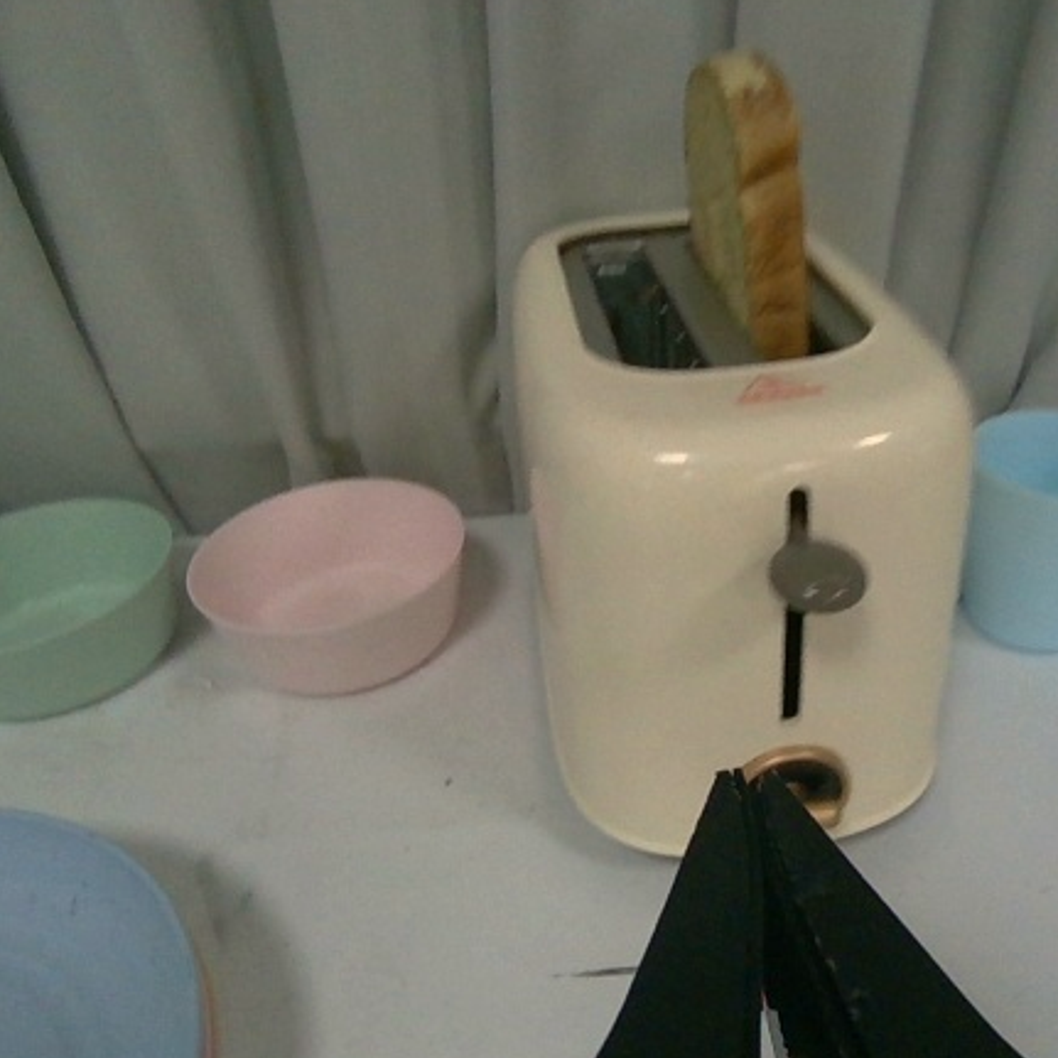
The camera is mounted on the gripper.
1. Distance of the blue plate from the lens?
29.2 cm
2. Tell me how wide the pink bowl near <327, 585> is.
11.3 cm
